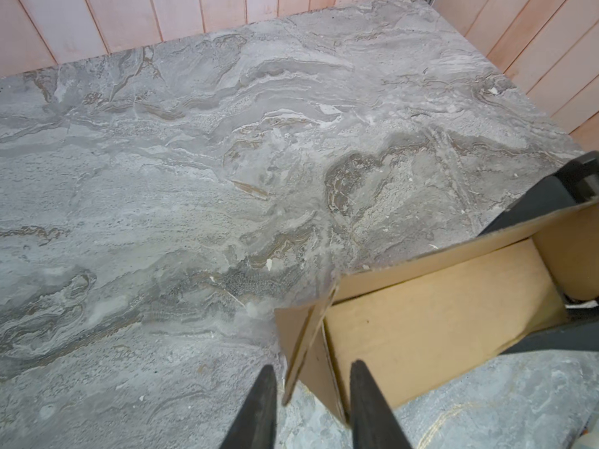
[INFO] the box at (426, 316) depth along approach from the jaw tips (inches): 1.5
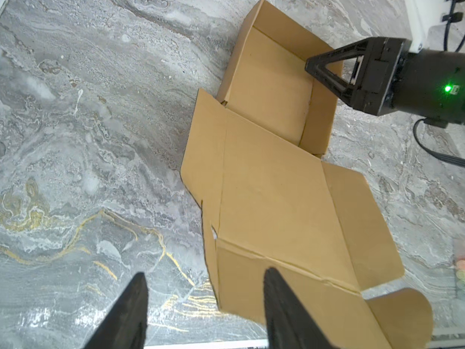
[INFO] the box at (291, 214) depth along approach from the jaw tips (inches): 4.7
